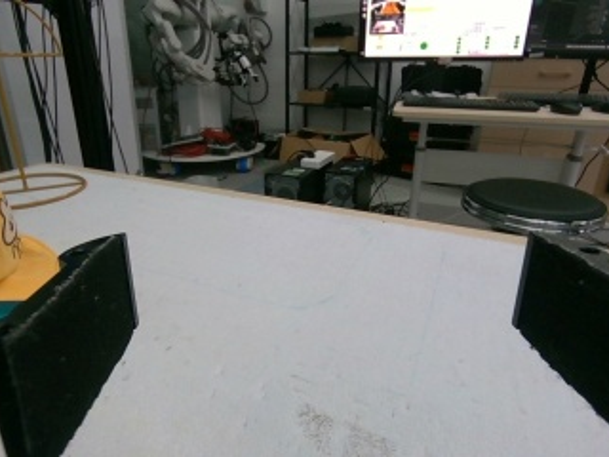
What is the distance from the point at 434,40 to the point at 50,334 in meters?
1.782

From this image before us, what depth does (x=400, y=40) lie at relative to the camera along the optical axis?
1.641 metres

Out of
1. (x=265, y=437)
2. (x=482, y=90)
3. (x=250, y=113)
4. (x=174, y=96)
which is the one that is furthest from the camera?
(x=250, y=113)

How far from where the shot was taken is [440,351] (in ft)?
0.863

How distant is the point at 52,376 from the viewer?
0.199ft

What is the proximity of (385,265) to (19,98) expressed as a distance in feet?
5.576

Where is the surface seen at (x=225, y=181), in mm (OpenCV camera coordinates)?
(-528, -310, 2719)

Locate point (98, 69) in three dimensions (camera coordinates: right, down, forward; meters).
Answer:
(-0.675, -0.520, 1.303)

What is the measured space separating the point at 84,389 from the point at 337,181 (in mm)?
1732

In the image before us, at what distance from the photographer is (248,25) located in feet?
10.600

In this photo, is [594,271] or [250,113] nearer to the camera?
[594,271]

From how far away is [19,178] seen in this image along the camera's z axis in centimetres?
60.4

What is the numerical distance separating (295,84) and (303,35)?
0.378 meters

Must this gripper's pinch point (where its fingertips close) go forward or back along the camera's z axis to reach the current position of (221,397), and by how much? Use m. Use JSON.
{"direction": "forward", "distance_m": 0.111}

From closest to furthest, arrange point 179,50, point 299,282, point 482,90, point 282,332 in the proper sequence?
point 282,332, point 299,282, point 482,90, point 179,50

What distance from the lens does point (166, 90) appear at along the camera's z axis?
292.0 cm

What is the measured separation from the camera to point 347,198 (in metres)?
1.789

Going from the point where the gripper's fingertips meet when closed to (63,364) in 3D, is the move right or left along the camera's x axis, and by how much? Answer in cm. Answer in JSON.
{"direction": "left", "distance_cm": 4.0}

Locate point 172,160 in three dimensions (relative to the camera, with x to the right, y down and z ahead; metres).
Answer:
(-0.904, -0.461, 2.762)

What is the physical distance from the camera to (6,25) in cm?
148.5

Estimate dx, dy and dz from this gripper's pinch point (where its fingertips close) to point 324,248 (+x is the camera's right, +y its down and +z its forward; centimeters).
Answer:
(1.7, 1.0, 28.3)

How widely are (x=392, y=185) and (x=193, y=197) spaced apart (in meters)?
2.275

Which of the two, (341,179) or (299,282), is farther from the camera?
(341,179)

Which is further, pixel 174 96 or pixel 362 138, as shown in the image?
pixel 174 96

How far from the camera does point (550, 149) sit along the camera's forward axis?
2180 mm

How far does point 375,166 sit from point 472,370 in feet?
8.752

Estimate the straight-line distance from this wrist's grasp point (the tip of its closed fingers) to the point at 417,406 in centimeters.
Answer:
15.0
